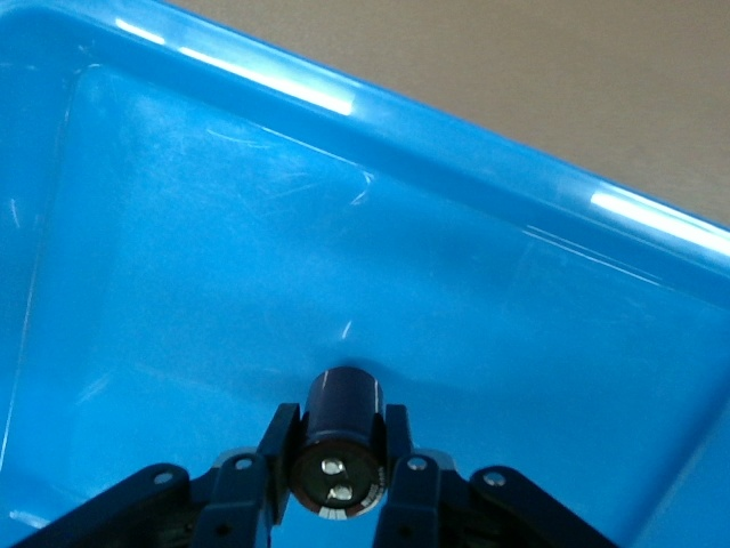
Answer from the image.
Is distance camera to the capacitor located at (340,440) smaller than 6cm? no
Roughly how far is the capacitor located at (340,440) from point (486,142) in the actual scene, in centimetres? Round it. approximately 10cm
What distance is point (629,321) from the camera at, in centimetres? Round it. approximately 17cm
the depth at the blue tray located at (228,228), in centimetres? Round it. approximately 17cm
